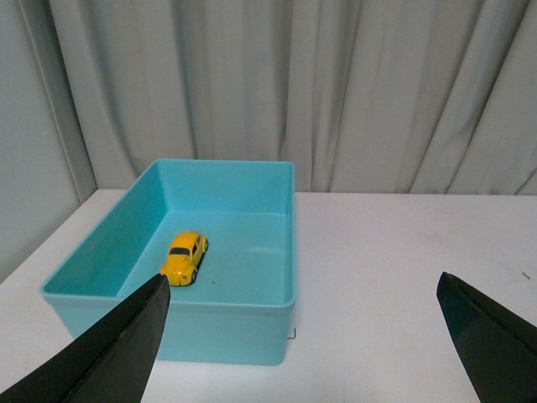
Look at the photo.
- Looking at this photo, what's the depth of the yellow beetle toy in mm? Roughly is fine.
- 434 mm
- Determine whether the yellow beetle toy is narrower than 24 mm.
- No
- How far does the yellow beetle toy extend at its longest in mm? Roughly is fine.
- 81 mm
